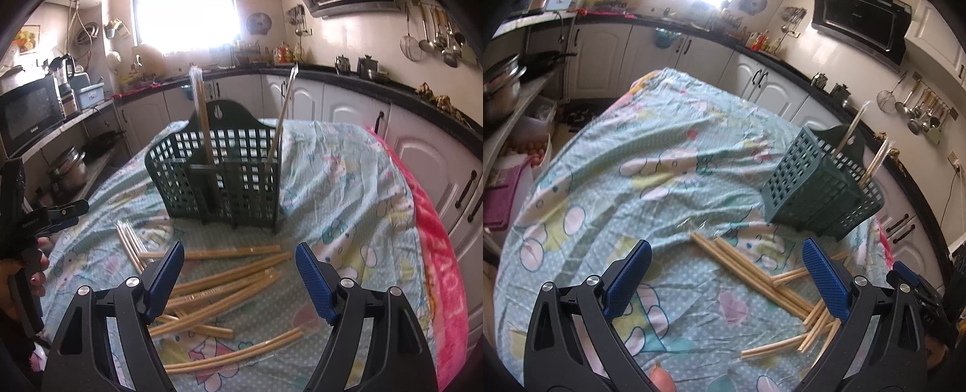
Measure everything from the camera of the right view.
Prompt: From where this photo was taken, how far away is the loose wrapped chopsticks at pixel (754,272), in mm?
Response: 182

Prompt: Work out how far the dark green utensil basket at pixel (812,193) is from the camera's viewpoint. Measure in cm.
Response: 20.5

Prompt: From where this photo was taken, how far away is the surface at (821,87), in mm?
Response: 1032

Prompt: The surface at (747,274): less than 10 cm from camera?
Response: No.

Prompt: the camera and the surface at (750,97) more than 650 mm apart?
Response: Yes.

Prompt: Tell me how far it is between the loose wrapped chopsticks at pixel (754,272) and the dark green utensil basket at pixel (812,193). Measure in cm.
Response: 11.2

